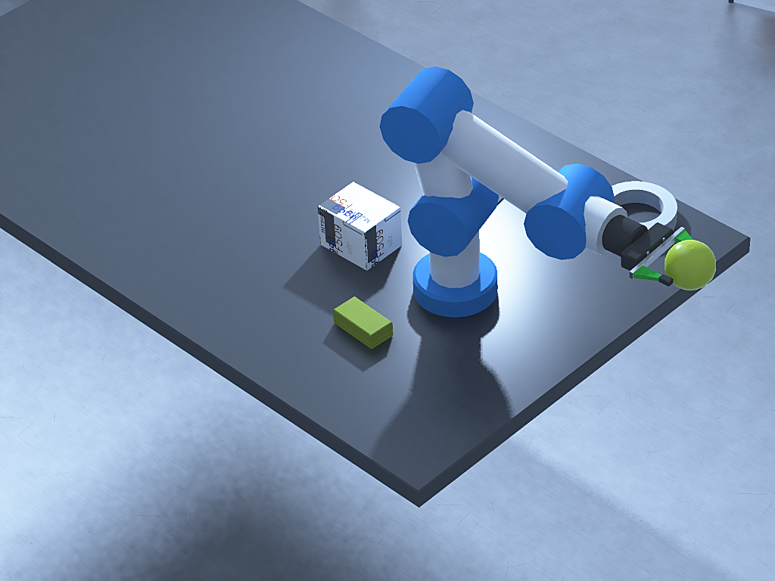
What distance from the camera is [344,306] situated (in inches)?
124.25

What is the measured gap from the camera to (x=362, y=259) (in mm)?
3243

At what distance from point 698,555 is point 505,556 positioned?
30.1cm

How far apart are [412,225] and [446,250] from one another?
0.056 metres

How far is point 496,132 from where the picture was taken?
3.041m

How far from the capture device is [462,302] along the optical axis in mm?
3148

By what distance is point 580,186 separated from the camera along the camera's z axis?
305.6cm

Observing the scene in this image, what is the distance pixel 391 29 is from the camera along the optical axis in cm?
477.6

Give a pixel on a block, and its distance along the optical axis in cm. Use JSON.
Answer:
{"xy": [362, 322], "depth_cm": 313.0}

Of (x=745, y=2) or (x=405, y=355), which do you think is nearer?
(x=405, y=355)

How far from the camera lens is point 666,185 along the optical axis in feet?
14.270

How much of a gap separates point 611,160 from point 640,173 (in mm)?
68

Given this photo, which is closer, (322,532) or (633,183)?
(633,183)

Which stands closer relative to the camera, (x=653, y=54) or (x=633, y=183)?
(x=633, y=183)

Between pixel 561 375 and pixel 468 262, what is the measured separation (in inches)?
7.97

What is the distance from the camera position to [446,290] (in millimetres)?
3159

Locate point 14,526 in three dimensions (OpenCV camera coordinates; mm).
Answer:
(-597, 378, 3746)

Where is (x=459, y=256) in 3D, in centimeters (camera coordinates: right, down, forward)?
(9.6, -4.5, 312.7)
